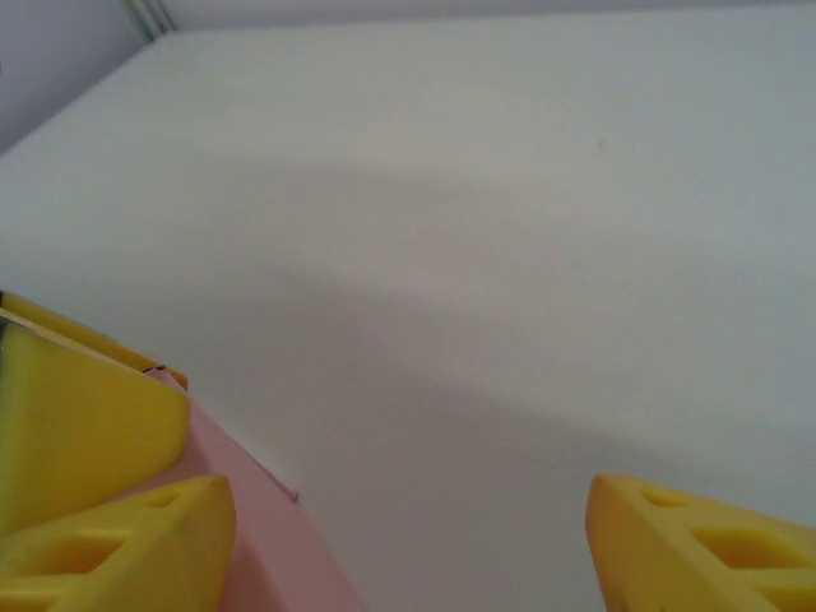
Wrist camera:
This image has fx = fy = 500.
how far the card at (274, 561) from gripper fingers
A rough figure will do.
13cm
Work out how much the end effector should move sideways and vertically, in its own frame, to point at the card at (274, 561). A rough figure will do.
left: 5cm, down: 10cm
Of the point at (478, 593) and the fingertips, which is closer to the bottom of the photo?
the point at (478, 593)
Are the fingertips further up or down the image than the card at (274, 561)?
up
